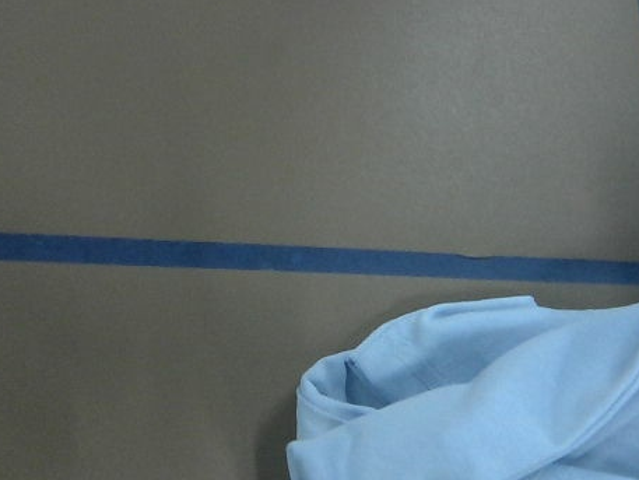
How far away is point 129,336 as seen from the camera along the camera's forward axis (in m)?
0.23

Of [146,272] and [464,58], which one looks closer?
[146,272]

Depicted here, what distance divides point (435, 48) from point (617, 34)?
0.292 ft

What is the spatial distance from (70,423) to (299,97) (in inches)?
5.78

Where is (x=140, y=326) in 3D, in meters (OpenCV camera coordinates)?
(-0.063, 0.030, 0.230)

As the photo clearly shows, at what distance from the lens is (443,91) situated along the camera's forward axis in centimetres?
27.3

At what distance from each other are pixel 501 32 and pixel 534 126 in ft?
0.15

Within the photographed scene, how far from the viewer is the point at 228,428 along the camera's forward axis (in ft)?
0.74

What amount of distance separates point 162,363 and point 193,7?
0.14 meters

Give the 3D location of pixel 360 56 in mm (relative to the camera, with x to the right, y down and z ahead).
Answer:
(17, -77, 271)

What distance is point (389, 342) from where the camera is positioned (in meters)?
0.23

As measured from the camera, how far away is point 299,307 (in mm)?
240

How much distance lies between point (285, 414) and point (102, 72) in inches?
5.79

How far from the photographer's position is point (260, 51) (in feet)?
0.87

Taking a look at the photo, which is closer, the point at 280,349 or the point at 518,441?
the point at 518,441

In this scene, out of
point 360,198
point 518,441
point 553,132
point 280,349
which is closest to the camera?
point 518,441

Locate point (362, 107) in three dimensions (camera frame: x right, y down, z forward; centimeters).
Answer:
(1.8, -5.4, 26.6)

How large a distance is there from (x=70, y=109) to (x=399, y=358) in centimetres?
15.3

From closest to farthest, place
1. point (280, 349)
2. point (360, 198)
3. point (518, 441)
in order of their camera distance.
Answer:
point (518, 441)
point (280, 349)
point (360, 198)

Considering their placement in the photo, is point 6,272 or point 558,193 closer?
point 6,272

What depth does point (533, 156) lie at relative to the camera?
27.1 cm

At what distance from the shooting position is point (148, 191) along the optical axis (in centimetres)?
24.4

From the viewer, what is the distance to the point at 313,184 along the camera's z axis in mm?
254
